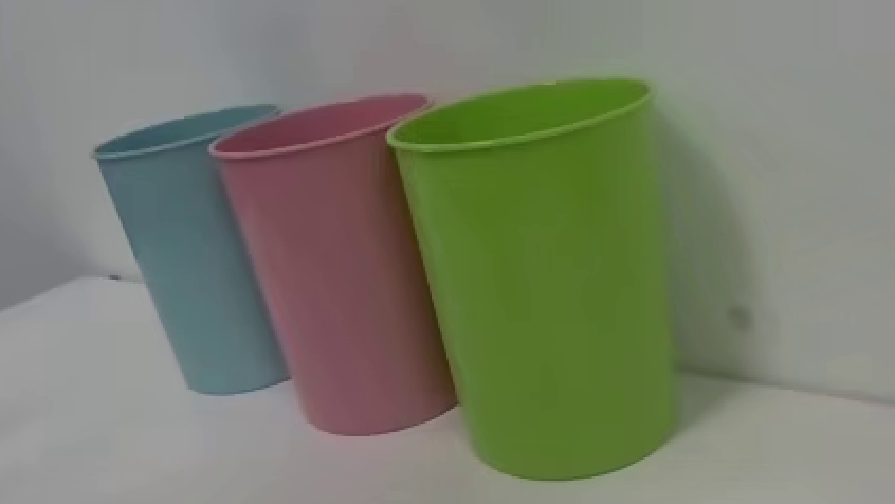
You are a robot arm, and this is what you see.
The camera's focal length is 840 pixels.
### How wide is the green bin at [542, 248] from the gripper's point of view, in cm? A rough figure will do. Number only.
14

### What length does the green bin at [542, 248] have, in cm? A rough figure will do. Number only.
26

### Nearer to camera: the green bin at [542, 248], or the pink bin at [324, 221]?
green bin

